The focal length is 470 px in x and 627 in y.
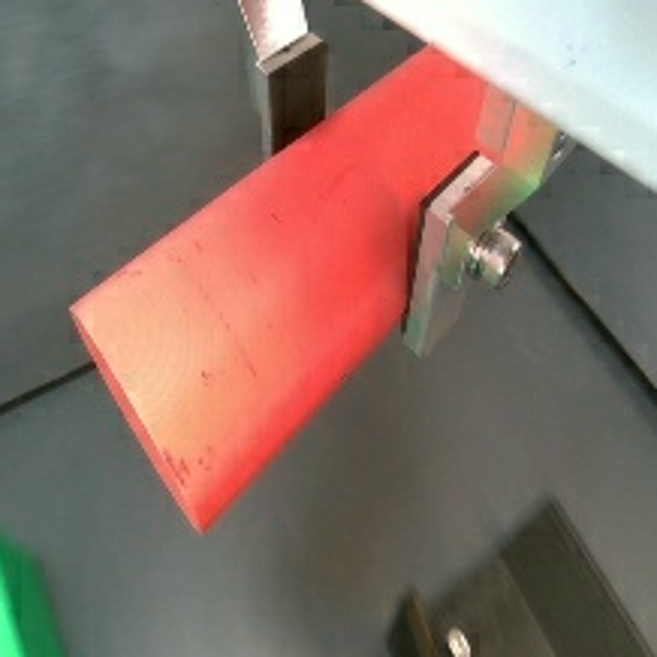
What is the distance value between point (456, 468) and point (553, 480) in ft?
0.202

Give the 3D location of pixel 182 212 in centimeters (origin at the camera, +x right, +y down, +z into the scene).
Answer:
(-10.5, -6.2, 34.0)

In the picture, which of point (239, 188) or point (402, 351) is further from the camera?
point (402, 351)

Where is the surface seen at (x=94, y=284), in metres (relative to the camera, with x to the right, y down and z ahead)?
(-0.162, -0.023, 0.325)

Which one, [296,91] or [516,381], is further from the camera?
[516,381]

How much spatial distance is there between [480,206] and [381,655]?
8.26 inches

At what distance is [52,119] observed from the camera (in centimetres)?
30.5

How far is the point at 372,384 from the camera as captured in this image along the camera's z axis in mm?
332

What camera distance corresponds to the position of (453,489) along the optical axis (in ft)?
0.973

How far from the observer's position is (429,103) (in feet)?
0.499

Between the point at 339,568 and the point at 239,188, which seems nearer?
the point at 239,188

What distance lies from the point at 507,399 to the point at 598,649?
127 millimetres

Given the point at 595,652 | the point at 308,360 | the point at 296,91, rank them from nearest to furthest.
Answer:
the point at 308,360, the point at 296,91, the point at 595,652

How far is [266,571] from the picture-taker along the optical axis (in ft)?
0.896

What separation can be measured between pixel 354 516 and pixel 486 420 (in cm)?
10.5

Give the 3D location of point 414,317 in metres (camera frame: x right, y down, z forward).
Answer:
(0.024, -0.002, 0.135)

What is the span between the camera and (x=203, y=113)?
0.336 m

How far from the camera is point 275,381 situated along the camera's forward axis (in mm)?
113

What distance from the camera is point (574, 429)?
1.038ft

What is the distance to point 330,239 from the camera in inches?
4.89

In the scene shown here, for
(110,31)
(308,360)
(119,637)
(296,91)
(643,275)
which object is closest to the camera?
(308,360)

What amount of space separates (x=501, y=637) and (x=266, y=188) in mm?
225

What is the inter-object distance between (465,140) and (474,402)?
20.2 cm
